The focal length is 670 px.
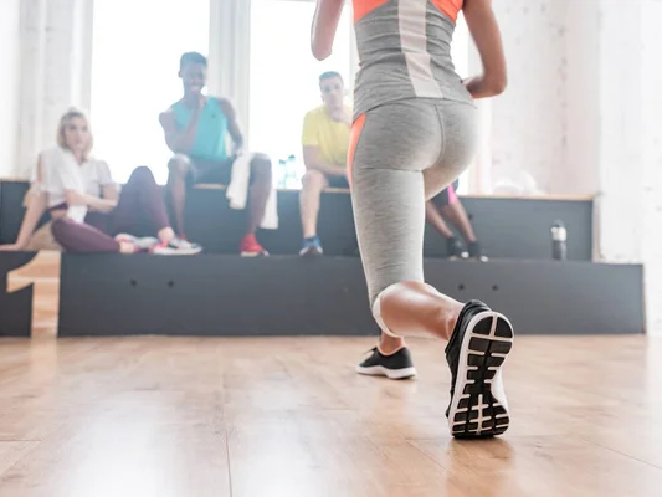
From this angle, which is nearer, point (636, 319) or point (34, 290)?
point (34, 290)

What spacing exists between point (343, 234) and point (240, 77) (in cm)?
175

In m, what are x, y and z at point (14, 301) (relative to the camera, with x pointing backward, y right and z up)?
(-2.85, -1.36, -0.23)

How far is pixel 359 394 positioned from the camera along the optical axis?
138cm

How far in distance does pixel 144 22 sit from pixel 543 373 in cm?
399

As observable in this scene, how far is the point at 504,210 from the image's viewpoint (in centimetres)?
380

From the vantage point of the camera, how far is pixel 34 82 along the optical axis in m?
4.24

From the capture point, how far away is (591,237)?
156 inches

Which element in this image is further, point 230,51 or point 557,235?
point 230,51

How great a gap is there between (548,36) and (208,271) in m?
3.05

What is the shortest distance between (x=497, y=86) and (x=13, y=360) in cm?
155

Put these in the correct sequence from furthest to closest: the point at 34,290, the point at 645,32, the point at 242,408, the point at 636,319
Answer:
the point at 645,32 > the point at 636,319 > the point at 34,290 > the point at 242,408

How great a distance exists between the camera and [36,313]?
2.86m

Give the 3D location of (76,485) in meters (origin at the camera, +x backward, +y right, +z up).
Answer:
(-0.69, -0.26, -0.25)

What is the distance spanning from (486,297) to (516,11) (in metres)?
2.42

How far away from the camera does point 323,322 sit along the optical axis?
3.12 m

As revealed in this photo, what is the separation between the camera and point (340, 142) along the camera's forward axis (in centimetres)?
355

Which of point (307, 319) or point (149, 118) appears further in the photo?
point (149, 118)

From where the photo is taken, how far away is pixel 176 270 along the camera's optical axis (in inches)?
119

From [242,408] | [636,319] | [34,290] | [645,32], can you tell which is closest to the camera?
[242,408]

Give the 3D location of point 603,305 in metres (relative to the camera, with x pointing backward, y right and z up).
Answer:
(-3.48, 1.40, -0.29)

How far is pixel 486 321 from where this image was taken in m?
0.88

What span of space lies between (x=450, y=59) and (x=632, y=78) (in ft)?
10.9
